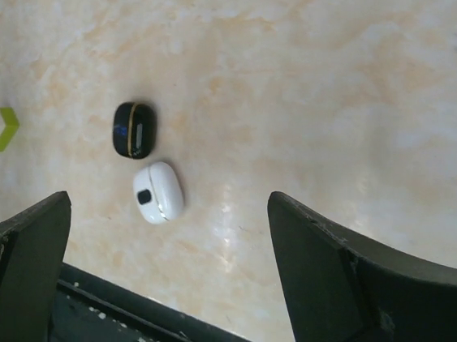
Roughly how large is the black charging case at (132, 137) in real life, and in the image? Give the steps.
Actual size ≈ 5.1 cm
Endpoints: (131, 158), (136, 103)
Apparent size = √((136 − 131)² + (158 − 103)²) = 55 px
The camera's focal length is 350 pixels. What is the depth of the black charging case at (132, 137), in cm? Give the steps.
Depth = focal length × actual size ÷ apparent size = 350 × 5.1 ÷ 55 = 32.5 cm
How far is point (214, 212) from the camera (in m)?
0.298
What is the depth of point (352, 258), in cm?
8.1
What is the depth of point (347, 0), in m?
0.226
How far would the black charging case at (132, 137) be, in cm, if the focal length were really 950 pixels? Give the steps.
Depth = focal length × actual size ÷ apparent size = 950 × 5.1 ÷ 55 = 88.1 cm
